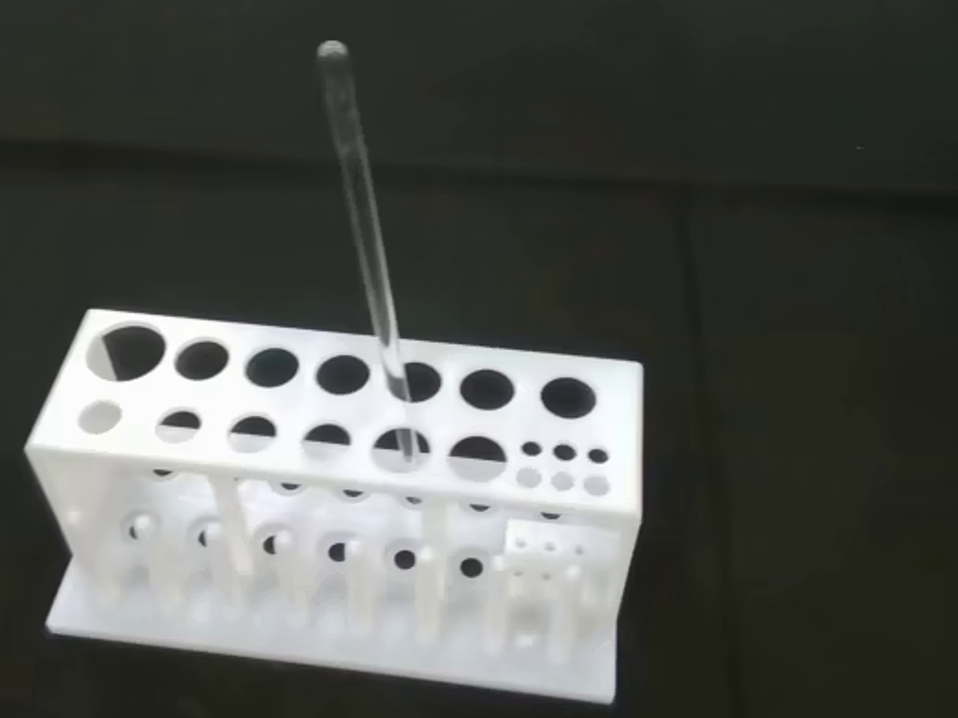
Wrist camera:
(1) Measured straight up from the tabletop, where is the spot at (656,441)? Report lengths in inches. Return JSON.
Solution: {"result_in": 0.0}
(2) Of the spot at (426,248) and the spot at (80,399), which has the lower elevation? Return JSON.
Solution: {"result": "spot at (426,248)"}
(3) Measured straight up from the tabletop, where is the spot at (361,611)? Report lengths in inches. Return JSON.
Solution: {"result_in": 1.1}
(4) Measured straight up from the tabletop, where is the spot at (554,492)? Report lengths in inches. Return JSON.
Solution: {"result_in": 3.6}
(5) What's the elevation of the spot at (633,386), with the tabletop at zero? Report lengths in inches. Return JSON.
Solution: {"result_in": 3.6}
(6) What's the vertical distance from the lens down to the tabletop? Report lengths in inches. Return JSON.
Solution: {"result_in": 17.2}
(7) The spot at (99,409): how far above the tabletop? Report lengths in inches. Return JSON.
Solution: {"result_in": 3.3}
